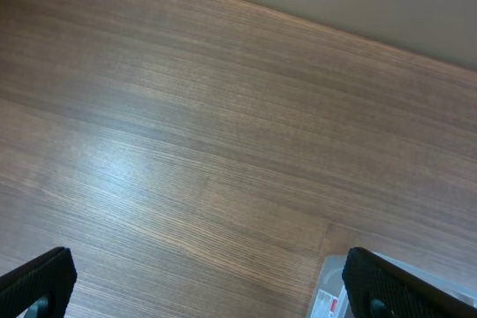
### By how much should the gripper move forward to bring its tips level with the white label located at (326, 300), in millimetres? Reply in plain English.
The approach-axis offset between the TCP and the white label located at (326, 300) is 163 mm.

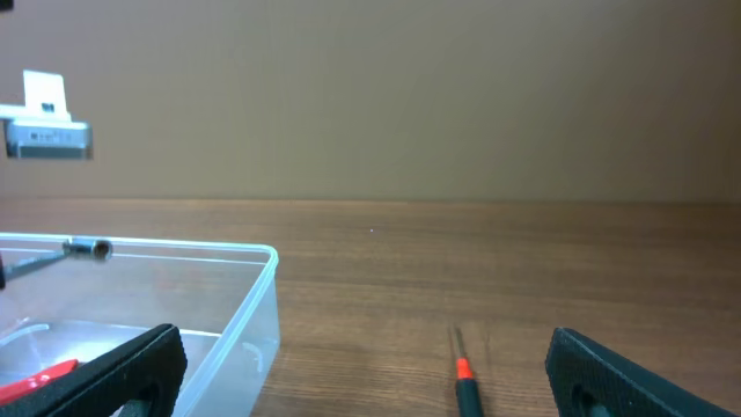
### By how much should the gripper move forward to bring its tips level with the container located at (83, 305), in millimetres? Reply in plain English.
The approach-axis offset between the TCP and the container is 223 mm.

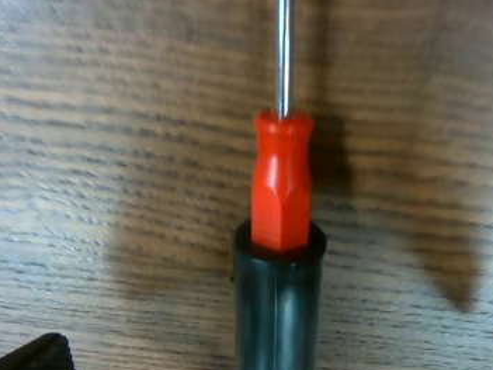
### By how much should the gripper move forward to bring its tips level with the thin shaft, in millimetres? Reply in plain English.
The approach-axis offset between the TCP and the thin shaft is 12 mm.

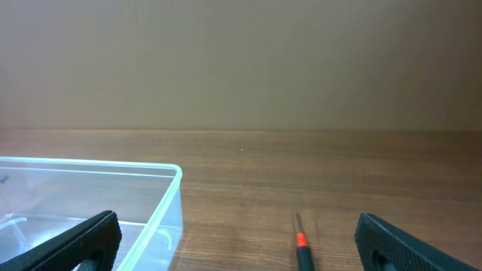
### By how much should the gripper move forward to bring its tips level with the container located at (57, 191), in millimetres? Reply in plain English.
The approach-axis offset between the TCP and the container is 222 mm.

